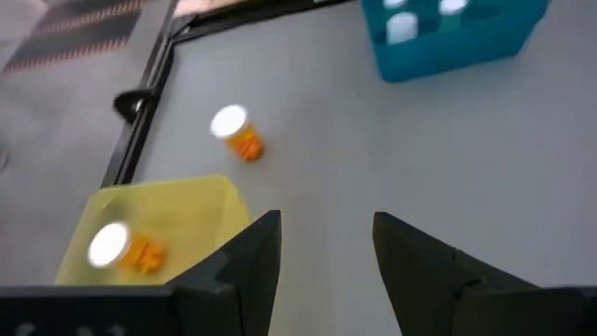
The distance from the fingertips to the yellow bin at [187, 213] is 33 cm.
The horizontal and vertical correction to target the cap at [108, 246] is 22 cm to the left and 13 cm down.
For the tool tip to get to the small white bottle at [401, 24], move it 11 cm to the right, 10 cm up and 29 cm forward.
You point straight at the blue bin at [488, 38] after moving 20 cm to the right and 8 cm up.
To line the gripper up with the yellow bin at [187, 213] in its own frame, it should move 16 cm to the left and 13 cm down.
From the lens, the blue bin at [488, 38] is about 34 cm away.
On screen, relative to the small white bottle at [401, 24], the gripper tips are lower.
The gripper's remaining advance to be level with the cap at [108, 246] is 18 cm.
